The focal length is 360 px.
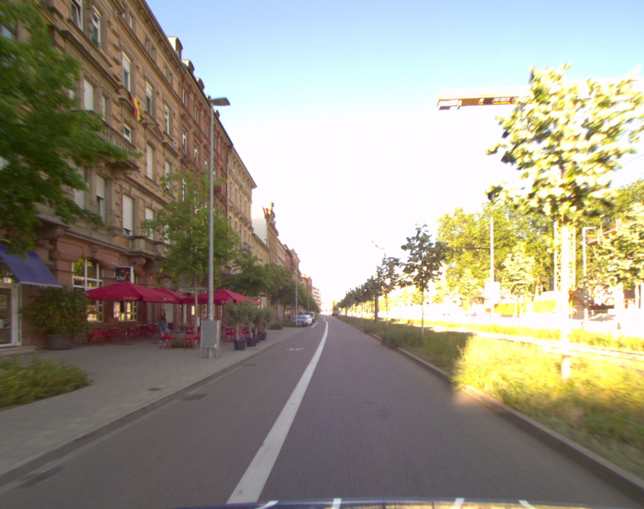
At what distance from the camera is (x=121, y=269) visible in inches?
704

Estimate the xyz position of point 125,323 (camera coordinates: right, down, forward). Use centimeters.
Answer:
(-1037, 371, 1923)

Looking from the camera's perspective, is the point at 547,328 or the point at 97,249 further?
the point at 547,328

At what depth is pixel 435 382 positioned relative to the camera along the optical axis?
25.5 feet

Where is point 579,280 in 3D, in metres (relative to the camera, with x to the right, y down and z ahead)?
(49.83, 5.08, 68.06)

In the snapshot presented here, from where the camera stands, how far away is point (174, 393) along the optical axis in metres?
7.28

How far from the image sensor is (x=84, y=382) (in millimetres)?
7147

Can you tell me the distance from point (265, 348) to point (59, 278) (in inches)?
330

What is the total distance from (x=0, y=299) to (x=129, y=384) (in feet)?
25.2

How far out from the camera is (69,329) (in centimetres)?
1317

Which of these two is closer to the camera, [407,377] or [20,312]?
[407,377]

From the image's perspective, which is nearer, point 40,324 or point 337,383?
point 337,383

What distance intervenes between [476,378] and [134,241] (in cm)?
1896

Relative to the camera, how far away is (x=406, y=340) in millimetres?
14583

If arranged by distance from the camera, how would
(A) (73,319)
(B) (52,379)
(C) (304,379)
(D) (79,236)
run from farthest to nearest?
1. (D) (79,236)
2. (A) (73,319)
3. (C) (304,379)
4. (B) (52,379)

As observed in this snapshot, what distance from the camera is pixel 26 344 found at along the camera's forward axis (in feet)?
41.7

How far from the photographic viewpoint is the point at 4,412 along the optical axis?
5536 millimetres

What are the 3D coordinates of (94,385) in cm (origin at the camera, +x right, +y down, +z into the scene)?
(-504, 291, 788)

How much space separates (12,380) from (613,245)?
2187cm

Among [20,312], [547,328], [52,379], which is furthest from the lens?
[547,328]

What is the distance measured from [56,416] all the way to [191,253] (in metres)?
10.6

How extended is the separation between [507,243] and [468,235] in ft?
40.6

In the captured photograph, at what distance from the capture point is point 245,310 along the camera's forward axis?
1450 cm
